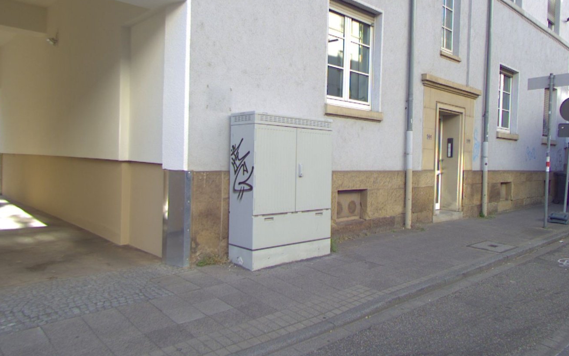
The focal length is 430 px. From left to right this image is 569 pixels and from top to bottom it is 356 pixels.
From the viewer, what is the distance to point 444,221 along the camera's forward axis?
9.19 meters

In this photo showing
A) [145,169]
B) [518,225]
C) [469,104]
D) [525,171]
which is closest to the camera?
[145,169]

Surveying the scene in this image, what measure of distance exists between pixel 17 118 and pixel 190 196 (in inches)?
328

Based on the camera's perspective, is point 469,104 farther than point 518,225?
Yes

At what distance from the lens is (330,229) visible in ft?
22.5

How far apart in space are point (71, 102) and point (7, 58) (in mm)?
5698

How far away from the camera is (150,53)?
18.8ft

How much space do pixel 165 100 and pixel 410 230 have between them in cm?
491

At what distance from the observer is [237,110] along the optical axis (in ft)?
17.8

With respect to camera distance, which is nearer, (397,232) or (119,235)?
(119,235)

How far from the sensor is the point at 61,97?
824 centimetres

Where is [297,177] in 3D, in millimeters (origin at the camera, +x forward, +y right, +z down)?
(5581, 169, -3)

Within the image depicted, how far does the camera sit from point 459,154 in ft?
32.7

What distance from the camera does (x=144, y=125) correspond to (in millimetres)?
5882

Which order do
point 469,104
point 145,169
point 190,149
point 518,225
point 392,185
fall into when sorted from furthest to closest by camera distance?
point 469,104, point 518,225, point 392,185, point 145,169, point 190,149

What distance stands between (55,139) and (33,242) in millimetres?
2955

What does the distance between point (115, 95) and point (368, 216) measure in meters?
4.52

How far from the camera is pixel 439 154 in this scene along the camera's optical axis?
1027 cm

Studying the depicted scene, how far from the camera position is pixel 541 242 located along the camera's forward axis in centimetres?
751

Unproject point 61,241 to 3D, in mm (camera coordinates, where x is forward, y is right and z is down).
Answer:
(6394, -3260, 887)

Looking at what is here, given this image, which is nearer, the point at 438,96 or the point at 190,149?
the point at 190,149

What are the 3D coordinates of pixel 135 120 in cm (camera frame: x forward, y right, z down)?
(613, -212, -79)

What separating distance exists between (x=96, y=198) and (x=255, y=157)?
3416mm
